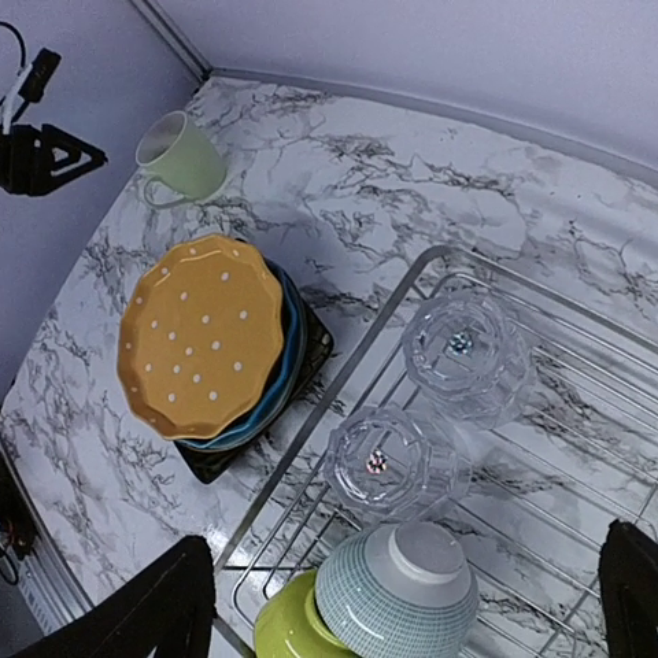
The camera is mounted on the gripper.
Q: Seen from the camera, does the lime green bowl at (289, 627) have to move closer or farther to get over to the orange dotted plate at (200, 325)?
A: farther
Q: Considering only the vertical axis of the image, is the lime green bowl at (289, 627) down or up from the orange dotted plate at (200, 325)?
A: down
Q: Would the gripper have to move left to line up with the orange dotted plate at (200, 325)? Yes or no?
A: yes
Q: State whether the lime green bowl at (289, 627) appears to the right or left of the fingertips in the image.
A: left
